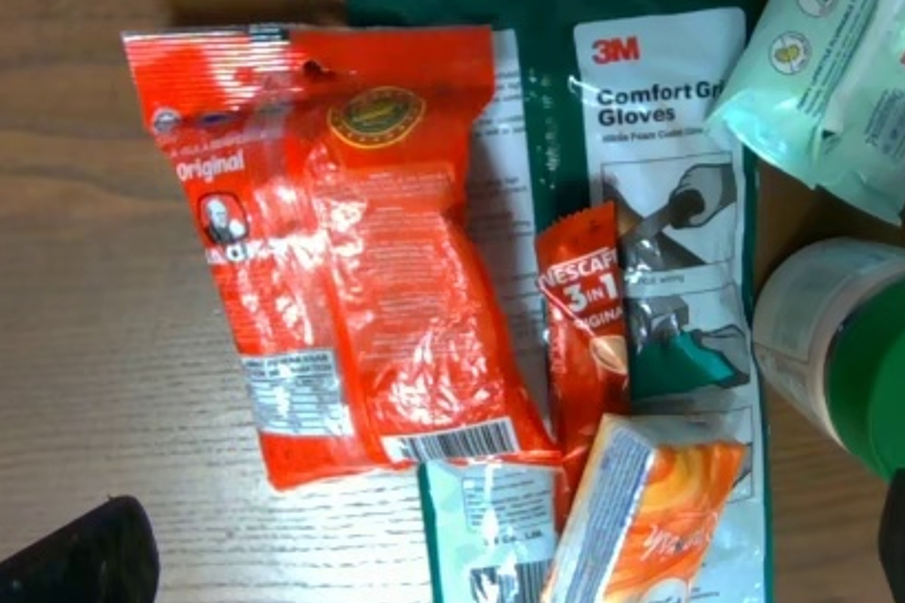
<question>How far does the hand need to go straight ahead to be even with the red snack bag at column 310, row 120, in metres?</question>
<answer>Along the tool axis, the red snack bag at column 310, row 120 sits beyond the tool tip by 0.144 m.</answer>
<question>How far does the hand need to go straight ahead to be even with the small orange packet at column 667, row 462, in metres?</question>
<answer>Along the tool axis, the small orange packet at column 667, row 462 sits beyond the tool tip by 0.111 m.</answer>
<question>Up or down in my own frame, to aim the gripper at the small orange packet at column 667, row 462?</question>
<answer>In the gripper's frame, pointing straight at the small orange packet at column 667, row 462 requires the gripper to move down.</answer>
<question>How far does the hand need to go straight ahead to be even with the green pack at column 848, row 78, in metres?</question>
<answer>Along the tool axis, the green pack at column 848, row 78 sits beyond the tool tip by 0.168 m.</answer>
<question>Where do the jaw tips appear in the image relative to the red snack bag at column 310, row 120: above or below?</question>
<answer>The jaw tips appear below the red snack bag at column 310, row 120 in the image.</answer>
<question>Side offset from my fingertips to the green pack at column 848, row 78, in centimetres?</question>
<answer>The lateral move that lines the hand up with the green pack at column 848, row 78 is 11.2 cm to the right.</answer>
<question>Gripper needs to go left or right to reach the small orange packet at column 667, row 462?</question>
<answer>Relative to the end effector, the small orange packet at column 667, row 462 falls on the right.</answer>
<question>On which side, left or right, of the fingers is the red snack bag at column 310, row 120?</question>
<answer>To line up with the red snack bag at column 310, row 120, the gripper must shift left.</answer>
